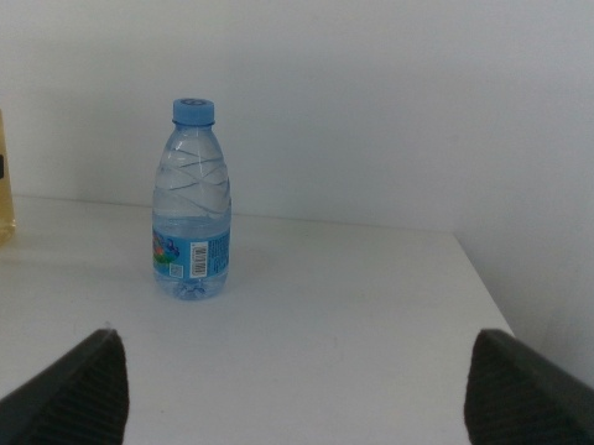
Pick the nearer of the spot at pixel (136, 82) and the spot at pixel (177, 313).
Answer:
The nearer to the camera, of the spot at pixel (136, 82) and the spot at pixel (177, 313), is the spot at pixel (177, 313).
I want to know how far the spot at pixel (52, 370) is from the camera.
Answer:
The distance between the camera and the spot at pixel (52, 370) comes out to 9.4 cm.
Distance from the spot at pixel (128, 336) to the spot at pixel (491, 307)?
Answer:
Between the spot at pixel (491, 307) and the spot at pixel (128, 336), the distance is 33.3 cm.
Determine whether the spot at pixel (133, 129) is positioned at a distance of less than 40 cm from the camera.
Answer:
no
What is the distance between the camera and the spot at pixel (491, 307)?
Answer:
Looking through the camera, the spot at pixel (491, 307) is about 53.9 cm away.
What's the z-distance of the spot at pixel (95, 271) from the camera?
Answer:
The distance from the camera to the spot at pixel (95, 271) is 49.9 cm.
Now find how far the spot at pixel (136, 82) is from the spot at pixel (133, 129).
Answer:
The Euclidean distance from the spot at pixel (133, 129) to the spot at pixel (136, 82) measures 5.2 cm.
